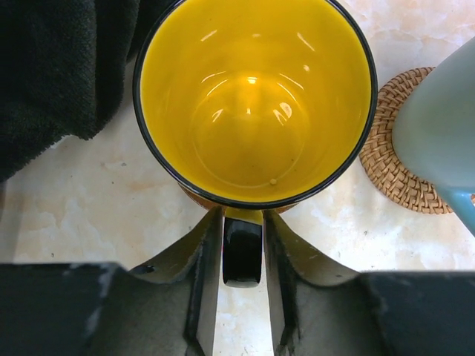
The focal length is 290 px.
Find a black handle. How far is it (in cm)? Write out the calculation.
Location: (243, 252)
Endpoints: (222, 247), (262, 248)
Size in the image = √((262 − 222)² + (248 − 247)²) = 40 px
True size ≈ 1.5 cm
Depth = focal length × true size ÷ size in the image = 290 × 1.5 ÷ 40 = 10.9 cm
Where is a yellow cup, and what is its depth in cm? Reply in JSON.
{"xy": [252, 96], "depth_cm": 17.7}
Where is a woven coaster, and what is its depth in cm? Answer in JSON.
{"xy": [393, 170], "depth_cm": 18.9}
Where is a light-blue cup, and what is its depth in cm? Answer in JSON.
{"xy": [441, 126], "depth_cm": 13.4}
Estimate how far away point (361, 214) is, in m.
0.192
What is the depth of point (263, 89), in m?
0.173
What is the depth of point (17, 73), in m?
0.118
